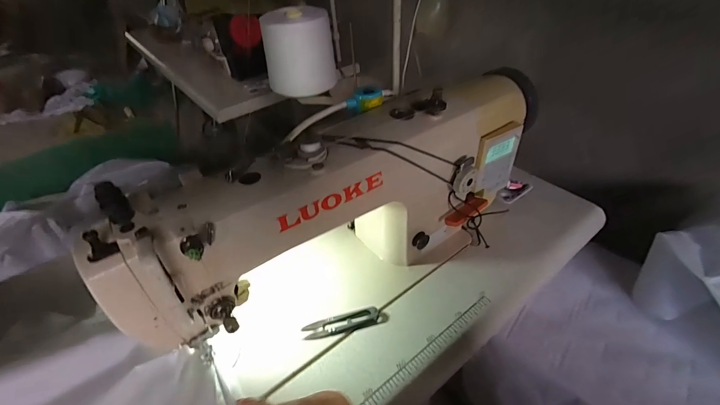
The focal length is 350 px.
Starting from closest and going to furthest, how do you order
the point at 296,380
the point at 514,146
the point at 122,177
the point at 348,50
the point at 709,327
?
1. the point at 296,380
2. the point at 514,146
3. the point at 709,327
4. the point at 348,50
5. the point at 122,177

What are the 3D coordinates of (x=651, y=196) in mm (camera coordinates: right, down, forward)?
(631, -13, 747)

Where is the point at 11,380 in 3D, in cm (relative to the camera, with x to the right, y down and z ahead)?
(-30.4, 15.5, 30.1)

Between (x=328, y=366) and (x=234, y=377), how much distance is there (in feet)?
0.356

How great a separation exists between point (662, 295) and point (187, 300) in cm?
78.6

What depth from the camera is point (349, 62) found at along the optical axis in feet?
4.080

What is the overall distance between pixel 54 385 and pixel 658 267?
0.883m

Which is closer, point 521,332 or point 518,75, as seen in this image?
point 518,75

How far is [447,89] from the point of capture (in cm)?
58.2

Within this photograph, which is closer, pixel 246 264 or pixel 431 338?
pixel 246 264

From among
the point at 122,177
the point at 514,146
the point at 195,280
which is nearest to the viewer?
the point at 195,280

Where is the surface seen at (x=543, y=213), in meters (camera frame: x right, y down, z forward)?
(0.328, 0.020, 0.617)

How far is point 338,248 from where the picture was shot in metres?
0.557

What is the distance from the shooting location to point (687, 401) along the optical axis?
1.890ft

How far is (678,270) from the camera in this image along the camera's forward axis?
1.930ft

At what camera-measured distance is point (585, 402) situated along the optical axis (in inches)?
22.19

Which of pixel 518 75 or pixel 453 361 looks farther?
pixel 518 75

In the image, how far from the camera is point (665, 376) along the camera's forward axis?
0.592 m

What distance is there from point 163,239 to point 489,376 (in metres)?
0.641

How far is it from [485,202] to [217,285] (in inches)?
15.02

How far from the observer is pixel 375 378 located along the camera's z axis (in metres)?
0.399

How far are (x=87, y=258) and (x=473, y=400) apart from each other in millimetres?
729

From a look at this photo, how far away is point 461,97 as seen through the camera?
561 mm
